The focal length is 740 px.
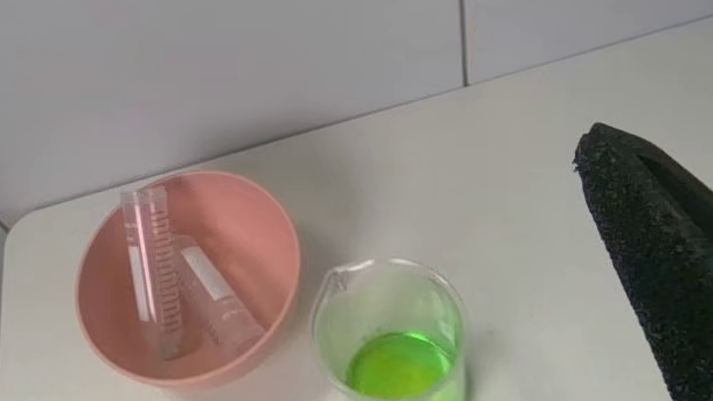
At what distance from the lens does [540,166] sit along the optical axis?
561 millimetres

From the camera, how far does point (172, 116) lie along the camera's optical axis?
1.781 ft

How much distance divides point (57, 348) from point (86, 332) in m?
0.115

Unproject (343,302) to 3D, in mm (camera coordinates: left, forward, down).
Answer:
(9, 428, 58)

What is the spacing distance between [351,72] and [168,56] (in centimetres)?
13.8

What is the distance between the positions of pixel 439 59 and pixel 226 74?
158 mm

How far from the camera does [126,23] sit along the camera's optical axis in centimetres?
45.7

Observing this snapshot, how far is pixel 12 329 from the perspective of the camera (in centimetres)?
55.0

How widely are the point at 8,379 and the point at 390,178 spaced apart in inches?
12.89

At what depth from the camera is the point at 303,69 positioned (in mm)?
535

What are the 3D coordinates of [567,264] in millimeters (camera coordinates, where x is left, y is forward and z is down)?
(-136, 521, 42)

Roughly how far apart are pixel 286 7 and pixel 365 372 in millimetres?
241

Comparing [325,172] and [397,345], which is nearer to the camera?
[397,345]

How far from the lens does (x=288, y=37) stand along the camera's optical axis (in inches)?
19.87

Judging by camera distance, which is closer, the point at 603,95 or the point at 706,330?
the point at 706,330

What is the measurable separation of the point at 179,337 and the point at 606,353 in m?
0.276

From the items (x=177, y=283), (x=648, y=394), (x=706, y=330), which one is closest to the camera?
(x=706, y=330)

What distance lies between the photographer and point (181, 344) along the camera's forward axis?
1.673 feet

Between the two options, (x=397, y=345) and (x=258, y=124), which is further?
(x=258, y=124)

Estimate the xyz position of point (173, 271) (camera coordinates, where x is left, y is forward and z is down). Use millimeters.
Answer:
(133, 529, 52)

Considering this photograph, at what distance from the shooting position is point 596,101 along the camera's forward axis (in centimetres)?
58.0

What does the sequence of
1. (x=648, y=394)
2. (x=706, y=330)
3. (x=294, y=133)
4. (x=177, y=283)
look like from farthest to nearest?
(x=294, y=133), (x=177, y=283), (x=648, y=394), (x=706, y=330)

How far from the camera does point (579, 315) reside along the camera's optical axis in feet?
1.650
